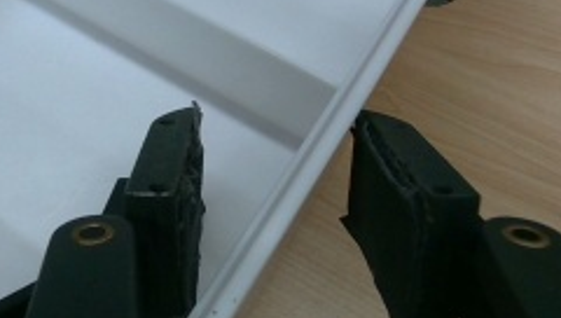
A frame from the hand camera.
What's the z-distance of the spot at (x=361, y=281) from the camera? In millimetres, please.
214 millimetres.
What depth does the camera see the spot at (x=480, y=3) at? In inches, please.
11.8 inches.
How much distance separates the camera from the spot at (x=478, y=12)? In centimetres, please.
29.7 centimetres.
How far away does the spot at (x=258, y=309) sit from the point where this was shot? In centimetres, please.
20.3 centimetres.
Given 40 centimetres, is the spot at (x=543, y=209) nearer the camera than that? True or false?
True.
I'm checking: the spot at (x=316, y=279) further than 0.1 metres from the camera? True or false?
True.
